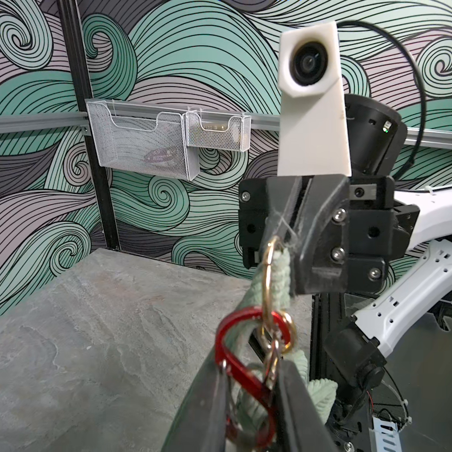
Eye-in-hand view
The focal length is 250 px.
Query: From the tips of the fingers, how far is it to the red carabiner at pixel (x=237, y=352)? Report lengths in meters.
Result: Roughly 0.013 m.
